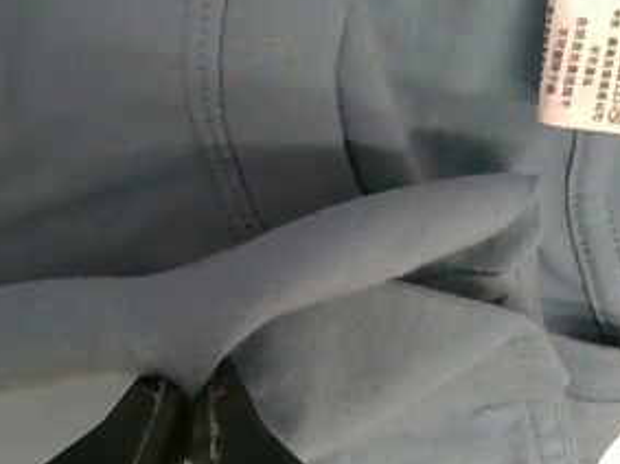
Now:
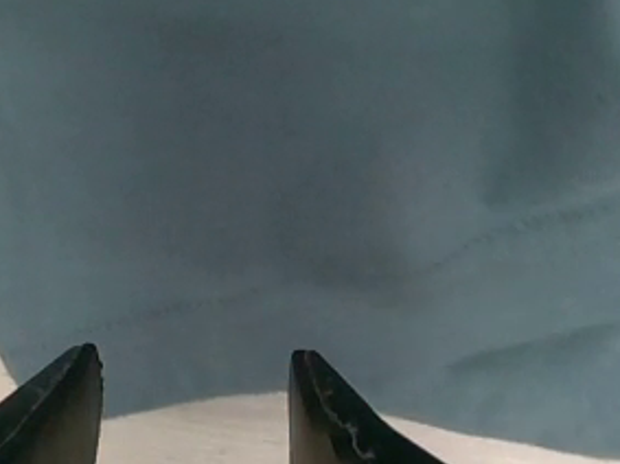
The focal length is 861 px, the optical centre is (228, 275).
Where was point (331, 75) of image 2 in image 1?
hidden
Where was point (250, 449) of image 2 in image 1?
out of view
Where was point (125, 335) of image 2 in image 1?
out of view
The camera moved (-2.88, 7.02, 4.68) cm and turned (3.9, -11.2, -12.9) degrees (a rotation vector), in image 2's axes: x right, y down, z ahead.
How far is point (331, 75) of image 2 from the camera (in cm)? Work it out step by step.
Same point in image 1: hidden, so can't triangulate
Depth by eye ≈ 16.2 cm
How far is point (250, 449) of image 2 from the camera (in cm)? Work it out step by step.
Same point in image 1: out of view, so can't triangulate
Depth by eye ≈ 21.6 cm
